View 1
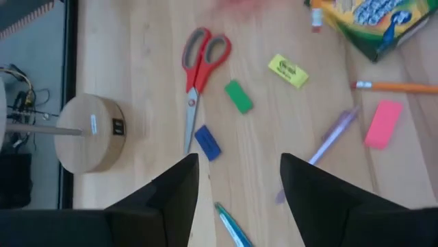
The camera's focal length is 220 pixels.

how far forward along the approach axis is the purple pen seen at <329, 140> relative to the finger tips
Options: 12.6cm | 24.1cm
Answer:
12.6cm
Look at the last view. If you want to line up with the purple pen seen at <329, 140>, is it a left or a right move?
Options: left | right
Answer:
right
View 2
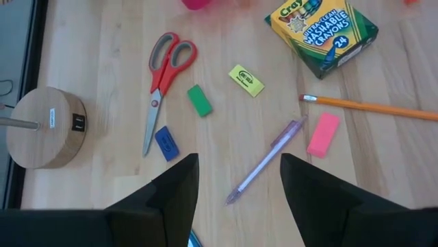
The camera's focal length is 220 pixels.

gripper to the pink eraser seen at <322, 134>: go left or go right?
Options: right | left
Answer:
right
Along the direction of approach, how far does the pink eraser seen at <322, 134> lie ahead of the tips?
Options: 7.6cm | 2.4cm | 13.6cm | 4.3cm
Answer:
13.6cm
